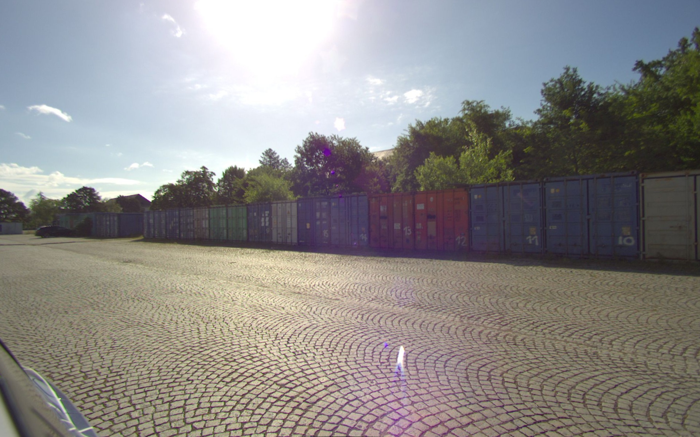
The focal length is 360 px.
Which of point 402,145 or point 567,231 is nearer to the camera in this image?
point 567,231

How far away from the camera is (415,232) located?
15494 millimetres

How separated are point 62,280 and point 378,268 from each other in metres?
9.15

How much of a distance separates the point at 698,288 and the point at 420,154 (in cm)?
3164

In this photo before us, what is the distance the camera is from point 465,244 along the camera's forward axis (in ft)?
46.1

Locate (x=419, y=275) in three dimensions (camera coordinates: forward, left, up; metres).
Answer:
(9.67, -1.99, -1.52)

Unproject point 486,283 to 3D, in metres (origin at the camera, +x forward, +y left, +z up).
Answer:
(8.30, -3.24, -1.48)

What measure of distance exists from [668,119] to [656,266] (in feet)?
95.4

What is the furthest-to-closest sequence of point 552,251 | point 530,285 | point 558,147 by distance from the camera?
point 558,147 → point 552,251 → point 530,285

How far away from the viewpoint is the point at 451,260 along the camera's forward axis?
12700 millimetres

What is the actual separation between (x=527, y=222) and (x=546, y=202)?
34.6 inches

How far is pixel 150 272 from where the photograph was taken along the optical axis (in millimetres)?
12314

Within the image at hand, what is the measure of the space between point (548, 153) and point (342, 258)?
2097cm

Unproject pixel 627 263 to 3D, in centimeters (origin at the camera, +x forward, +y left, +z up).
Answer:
(1075, -837, -132)

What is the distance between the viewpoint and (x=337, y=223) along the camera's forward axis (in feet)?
60.5

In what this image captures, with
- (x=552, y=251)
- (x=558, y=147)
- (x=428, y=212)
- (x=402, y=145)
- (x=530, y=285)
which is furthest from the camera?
(x=402, y=145)

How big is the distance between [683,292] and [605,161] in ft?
81.2

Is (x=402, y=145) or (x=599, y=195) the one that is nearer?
(x=599, y=195)

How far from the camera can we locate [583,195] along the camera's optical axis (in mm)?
11544

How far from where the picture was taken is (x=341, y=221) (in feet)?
60.0

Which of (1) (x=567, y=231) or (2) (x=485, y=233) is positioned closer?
(1) (x=567, y=231)

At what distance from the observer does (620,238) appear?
10952 millimetres

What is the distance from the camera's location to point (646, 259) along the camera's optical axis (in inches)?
415
